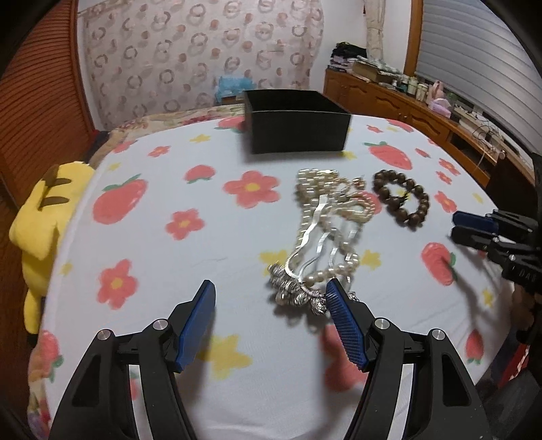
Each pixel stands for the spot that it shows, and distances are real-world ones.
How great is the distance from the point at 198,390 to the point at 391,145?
409 mm

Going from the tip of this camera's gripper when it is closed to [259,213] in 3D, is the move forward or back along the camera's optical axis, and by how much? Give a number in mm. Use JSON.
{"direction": "forward", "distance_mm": 52}

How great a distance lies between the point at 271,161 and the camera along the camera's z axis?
9.33 inches

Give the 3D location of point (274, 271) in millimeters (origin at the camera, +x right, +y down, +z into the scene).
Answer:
(3, 28, 140)

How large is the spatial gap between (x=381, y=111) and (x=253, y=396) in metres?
1.828

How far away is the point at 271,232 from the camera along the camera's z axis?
170 millimetres

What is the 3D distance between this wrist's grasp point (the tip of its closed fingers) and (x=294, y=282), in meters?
0.015

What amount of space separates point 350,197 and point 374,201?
0.098 feet

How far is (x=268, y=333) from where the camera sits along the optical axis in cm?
11.8

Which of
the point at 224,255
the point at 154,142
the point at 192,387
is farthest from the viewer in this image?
the point at 154,142

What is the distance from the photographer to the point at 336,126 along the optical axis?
22.9cm

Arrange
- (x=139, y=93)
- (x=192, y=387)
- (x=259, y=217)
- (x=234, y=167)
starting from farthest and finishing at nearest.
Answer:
1. (x=139, y=93)
2. (x=234, y=167)
3. (x=259, y=217)
4. (x=192, y=387)

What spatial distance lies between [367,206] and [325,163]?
8.1 cm

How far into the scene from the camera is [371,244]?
0.163m

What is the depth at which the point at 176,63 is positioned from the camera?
1290 mm

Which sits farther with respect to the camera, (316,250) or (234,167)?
(234,167)

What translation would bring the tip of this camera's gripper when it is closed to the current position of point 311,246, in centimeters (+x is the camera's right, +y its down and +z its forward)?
(3.2, -2.2, 2.8)

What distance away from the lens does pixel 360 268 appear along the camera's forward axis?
0.488 feet

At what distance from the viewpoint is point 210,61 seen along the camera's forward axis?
139.6 centimetres

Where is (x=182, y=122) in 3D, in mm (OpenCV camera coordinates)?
(-522, -641, 1033)

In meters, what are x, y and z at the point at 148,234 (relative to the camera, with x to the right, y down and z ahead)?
(-0.110, 0.004, 0.164)

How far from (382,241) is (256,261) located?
111mm

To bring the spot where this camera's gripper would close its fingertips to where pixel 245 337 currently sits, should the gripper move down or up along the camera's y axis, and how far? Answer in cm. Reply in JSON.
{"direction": "down", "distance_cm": 3.1}

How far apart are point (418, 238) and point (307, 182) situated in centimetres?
12.6

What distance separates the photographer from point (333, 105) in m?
0.255

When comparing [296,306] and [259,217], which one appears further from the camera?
[259,217]

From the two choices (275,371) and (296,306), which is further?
(296,306)
